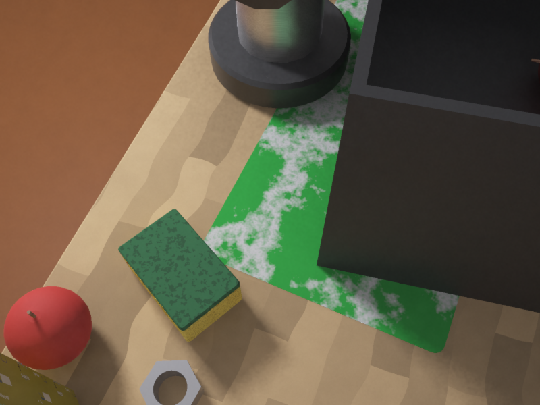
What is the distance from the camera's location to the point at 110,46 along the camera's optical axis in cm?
139.8

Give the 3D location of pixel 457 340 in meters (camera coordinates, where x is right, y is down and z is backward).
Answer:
(0.147, 0.108, -0.420)

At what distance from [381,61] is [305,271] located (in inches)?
9.62

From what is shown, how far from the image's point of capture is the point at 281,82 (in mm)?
500

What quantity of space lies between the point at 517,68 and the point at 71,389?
509mm

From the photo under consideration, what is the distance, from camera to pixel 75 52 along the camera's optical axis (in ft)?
4.55

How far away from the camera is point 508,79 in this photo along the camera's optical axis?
0.54 meters

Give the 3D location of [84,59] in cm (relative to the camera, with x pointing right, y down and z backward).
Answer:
(-47.5, -36.6, -137.6)

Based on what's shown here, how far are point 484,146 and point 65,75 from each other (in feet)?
4.20

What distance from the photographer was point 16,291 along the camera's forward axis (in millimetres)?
1080

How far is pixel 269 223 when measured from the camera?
469 mm

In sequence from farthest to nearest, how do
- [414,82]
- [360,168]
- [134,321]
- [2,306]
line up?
[2,306] > [414,82] > [134,321] > [360,168]

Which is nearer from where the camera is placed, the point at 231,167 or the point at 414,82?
the point at 231,167

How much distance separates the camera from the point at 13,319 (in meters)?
0.38

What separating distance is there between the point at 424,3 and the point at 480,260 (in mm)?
343

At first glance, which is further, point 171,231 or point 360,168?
point 171,231

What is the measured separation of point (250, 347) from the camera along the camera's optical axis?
16.47 inches
